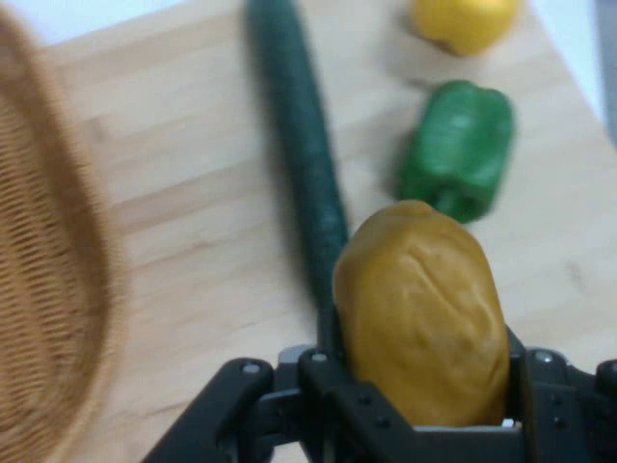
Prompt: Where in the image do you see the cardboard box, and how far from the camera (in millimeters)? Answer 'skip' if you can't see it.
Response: skip

Prompt: Find the basket. Give the pixel, then the depth in millimeters. Answer 'skip' if you can't see it.
Response: <49, 281>, 381 mm

Prompt: Locate the potato with one point. Answer 'skip' if you can't see it.
Response: <418, 313>

